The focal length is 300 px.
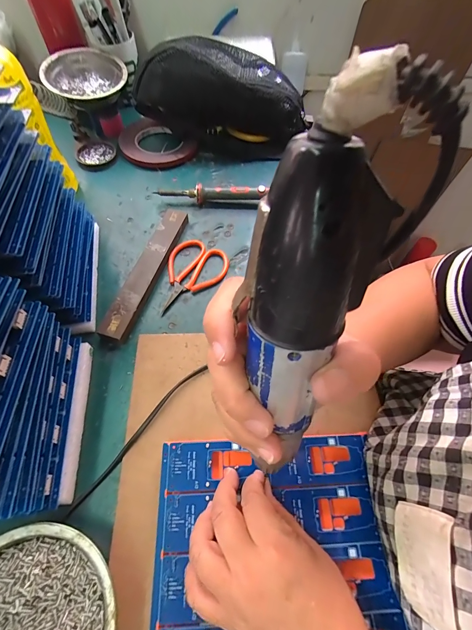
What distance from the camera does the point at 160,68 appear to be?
42.9cm

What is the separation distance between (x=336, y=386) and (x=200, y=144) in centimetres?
50.5

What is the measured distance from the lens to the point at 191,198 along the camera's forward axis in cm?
44.8

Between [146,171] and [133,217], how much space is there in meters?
0.10

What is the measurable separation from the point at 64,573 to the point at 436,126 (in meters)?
0.89

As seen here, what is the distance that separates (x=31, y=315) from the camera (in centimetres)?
25.5

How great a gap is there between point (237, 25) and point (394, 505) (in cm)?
71.8

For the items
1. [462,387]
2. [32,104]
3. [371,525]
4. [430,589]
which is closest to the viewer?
[430,589]

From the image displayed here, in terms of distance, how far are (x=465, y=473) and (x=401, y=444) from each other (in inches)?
1.76

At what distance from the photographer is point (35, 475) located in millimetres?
240

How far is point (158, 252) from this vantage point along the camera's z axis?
391mm

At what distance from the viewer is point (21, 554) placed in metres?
0.22

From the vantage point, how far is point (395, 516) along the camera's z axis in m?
0.21

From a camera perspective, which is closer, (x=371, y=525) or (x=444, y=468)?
(x=444, y=468)

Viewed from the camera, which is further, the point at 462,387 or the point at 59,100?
the point at 59,100

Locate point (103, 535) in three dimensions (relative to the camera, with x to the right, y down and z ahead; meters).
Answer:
(-0.122, 0.203, 0.274)

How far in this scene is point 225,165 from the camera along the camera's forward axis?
0.50 meters

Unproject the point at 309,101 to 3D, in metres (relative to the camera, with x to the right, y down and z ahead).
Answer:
(0.145, -0.420, 0.585)

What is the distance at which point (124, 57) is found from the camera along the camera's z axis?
497 mm

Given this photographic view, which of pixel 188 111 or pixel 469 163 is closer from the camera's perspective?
pixel 188 111

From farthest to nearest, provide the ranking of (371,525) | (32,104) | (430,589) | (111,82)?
(111,82)
(32,104)
(371,525)
(430,589)

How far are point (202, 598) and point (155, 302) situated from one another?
0.906 feet

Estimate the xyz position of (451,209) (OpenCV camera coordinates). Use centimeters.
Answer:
(61.5, -30.3, 85.0)
